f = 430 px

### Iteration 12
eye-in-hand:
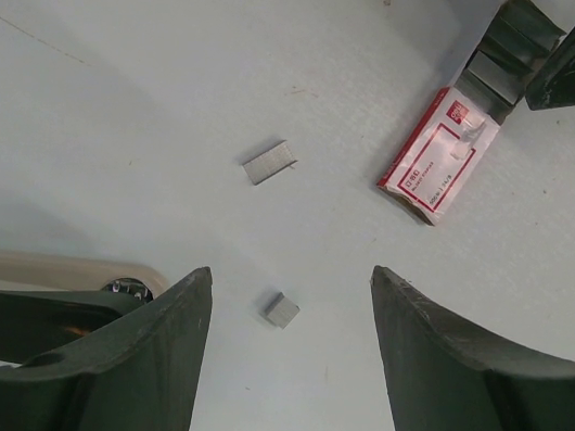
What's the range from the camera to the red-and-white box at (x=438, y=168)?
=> approx. 0.228 m
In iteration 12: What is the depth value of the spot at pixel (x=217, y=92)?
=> approx. 0.220 m

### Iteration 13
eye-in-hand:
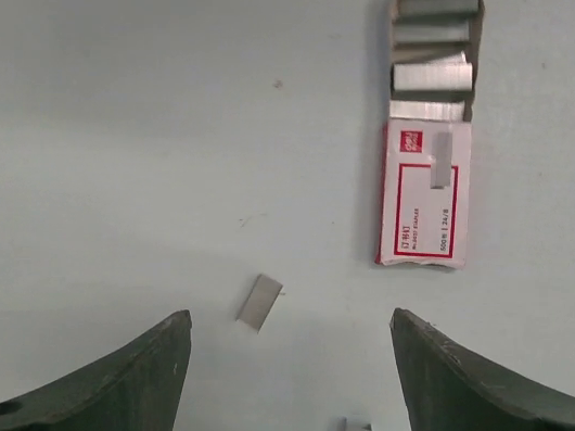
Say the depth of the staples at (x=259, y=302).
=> approx. 0.218 m
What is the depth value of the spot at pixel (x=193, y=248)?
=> approx. 0.219 m

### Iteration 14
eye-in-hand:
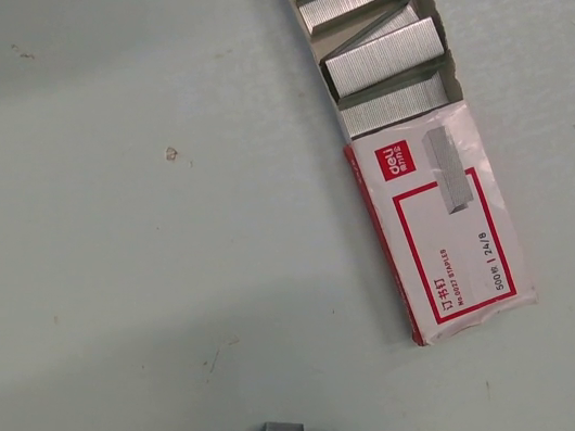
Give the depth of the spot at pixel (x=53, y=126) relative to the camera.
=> approx. 0.124 m
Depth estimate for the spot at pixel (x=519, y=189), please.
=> approx. 0.123 m
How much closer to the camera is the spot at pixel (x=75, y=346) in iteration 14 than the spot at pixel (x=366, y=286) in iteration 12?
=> 0.105 m
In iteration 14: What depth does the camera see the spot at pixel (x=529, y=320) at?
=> approx. 0.133 m
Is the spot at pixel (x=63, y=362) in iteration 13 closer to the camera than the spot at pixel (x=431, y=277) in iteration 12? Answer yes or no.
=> yes
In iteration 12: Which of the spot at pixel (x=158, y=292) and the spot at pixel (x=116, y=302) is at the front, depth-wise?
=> the spot at pixel (x=116, y=302)
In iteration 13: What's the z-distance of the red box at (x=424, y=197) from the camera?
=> approx. 0.188 m
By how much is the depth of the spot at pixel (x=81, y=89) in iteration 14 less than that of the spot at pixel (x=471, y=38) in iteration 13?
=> 0.059 m
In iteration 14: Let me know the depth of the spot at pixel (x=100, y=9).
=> approx. 0.112 m
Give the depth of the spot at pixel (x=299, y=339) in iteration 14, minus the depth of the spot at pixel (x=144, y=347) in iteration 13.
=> 0.027 m
